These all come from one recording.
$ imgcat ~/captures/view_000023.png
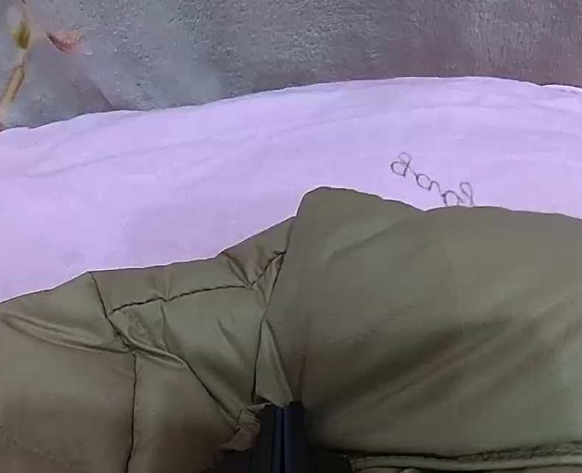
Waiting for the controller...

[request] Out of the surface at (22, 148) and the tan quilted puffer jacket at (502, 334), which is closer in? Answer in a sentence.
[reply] Of the two, the surface at (22, 148) and the tan quilted puffer jacket at (502, 334), the one nearest the camera is the tan quilted puffer jacket at (502, 334).
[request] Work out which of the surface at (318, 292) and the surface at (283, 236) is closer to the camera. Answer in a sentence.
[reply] Comparing how far the surface at (318, 292) and the surface at (283, 236) are from the camera, the nearer is the surface at (318, 292).
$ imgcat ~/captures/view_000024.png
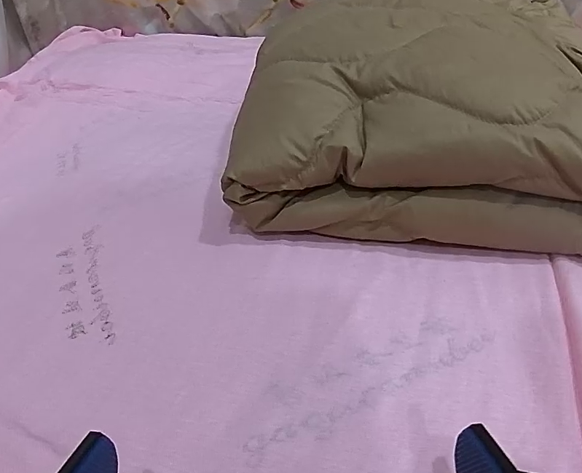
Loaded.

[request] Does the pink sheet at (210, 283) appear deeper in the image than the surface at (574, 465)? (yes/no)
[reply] yes
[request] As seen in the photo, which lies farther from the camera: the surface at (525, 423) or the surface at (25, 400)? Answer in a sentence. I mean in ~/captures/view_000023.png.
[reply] Out of the surface at (525, 423) and the surface at (25, 400), the one further from the camera is the surface at (25, 400).
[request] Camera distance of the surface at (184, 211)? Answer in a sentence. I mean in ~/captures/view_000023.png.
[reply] The surface at (184, 211) appears at a camera distance of 6.6 inches.
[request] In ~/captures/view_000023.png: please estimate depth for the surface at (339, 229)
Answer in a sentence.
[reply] The estimated depth of the surface at (339, 229) from the camera is 4.4 inches.
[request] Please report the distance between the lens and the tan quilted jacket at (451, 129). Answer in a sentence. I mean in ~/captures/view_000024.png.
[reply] The distance from the camera to the tan quilted jacket at (451, 129) comes out to 7.7 inches.
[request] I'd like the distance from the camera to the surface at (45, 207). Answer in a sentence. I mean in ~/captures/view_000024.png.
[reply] In camera coordinates, the surface at (45, 207) has a depth of 12.7 inches.
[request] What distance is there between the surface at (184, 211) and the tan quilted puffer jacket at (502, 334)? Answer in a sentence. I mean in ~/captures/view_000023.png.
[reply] The real-world distance between the surface at (184, 211) and the tan quilted puffer jacket at (502, 334) is approximately 4.9 inches.
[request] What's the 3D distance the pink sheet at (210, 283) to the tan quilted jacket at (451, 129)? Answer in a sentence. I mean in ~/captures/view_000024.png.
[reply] Measured in 3D, the distance from the pink sheet at (210, 283) to the tan quilted jacket at (451, 129) is 5.5 inches.
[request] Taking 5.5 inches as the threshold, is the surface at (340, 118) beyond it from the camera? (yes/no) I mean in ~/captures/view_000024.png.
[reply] yes
